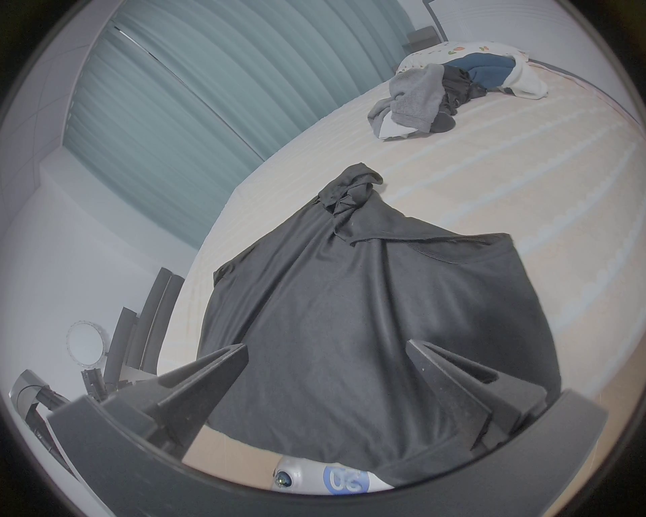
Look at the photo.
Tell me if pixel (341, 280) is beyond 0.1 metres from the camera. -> Yes
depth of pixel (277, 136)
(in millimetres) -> Its depth is about 1245 millimetres.
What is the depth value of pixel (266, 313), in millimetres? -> Approximately 266 millimetres.
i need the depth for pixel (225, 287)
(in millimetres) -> Roughly 394 millimetres.
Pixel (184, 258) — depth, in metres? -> Close to 1.986 metres.
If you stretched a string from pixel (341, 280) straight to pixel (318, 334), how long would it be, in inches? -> 2.8 inches
